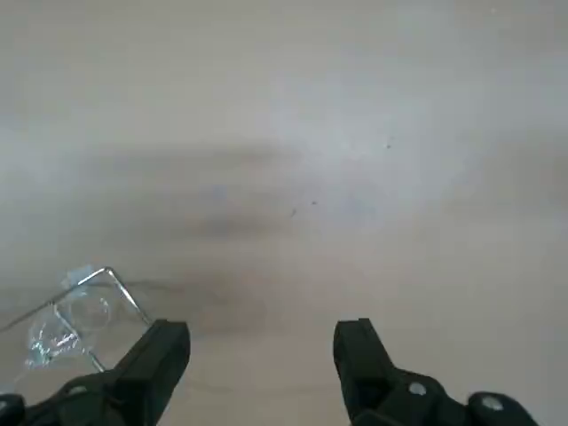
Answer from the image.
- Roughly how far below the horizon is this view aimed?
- About 80°.
